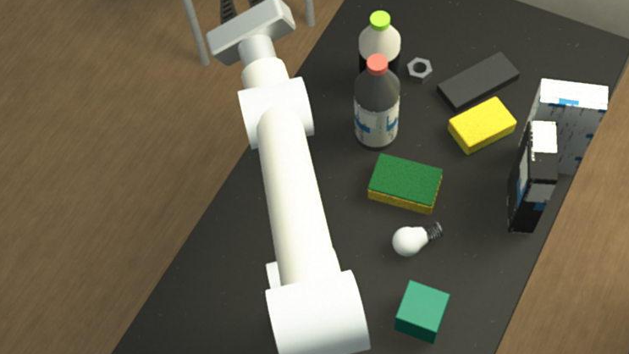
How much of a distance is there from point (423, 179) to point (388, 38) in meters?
0.228

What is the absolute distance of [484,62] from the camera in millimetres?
1318

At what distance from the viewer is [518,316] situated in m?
2.066

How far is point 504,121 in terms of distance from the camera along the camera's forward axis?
1242 millimetres

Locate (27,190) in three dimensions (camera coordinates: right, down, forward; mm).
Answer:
(-893, 43, 2346)

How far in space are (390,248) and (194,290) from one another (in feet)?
1.024

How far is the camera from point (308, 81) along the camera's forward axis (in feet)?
4.420

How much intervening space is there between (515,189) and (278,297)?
527mm

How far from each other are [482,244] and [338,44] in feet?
1.488

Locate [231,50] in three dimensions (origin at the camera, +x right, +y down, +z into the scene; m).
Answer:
(-0.119, -0.182, 1.092)

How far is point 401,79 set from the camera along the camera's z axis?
4.388 feet

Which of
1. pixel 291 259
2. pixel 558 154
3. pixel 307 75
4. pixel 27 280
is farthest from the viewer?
pixel 27 280

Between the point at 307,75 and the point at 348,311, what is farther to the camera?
the point at 307,75

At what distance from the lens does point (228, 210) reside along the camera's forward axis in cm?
123.6

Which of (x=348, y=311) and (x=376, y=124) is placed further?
(x=376, y=124)

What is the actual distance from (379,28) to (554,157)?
1.094ft

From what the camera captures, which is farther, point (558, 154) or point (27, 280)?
point (27, 280)

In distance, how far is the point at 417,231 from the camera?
1156 millimetres

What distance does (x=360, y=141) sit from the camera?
126.6cm

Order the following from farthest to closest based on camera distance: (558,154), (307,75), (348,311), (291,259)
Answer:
1. (307,75)
2. (558,154)
3. (291,259)
4. (348,311)

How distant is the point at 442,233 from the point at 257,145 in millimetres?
327

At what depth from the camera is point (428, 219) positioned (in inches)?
47.50

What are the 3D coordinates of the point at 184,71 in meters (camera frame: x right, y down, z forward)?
(-0.431, -0.351, 2.527)
